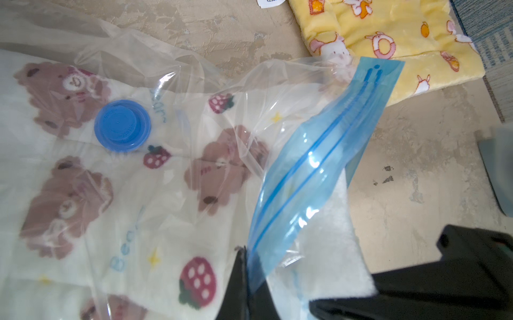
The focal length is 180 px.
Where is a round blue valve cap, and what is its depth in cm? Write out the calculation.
Location: (121, 122)
Opposite edges: (122, 99), (122, 152)
Apparent size = 152 - 99 = 53 px
True size ≈ 5.9 cm
Distance = focal length * true size / apparent size = 180 * 5.9 / 53 = 20.0 cm
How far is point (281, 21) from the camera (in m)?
0.293
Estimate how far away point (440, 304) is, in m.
0.078
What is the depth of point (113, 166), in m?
0.195
